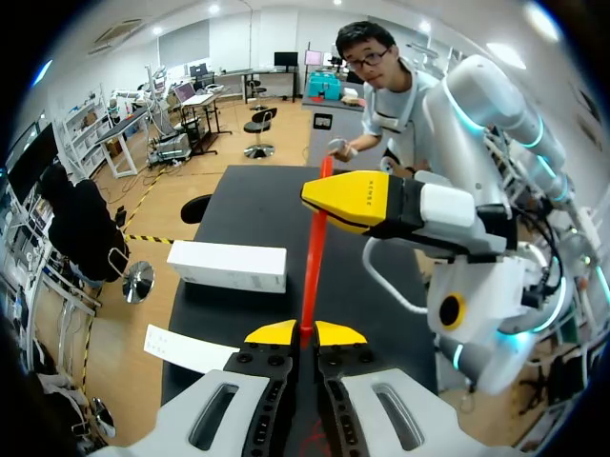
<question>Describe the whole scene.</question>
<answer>A wide-angle view shows a bright lab or workshop with a dark table in the middle and white robot equipment with yellow-tipped grippers around it. A person wearing glasses stands at the far side of the table, and another person in dark clothes is at the left. Desks, monitors and shelves fill the background.</answer>
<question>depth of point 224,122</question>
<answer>2.908m</answer>
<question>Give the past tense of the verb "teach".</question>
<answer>Taught</answer>
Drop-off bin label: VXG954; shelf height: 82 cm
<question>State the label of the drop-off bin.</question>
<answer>The drop-off bin's label is VXG954.</answer>
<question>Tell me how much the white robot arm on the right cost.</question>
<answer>I can't tell what the robot arm cost from a photo.</answer>
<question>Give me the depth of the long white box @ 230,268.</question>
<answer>0.388m</answer>
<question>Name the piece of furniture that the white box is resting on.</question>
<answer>The dark table</answer>
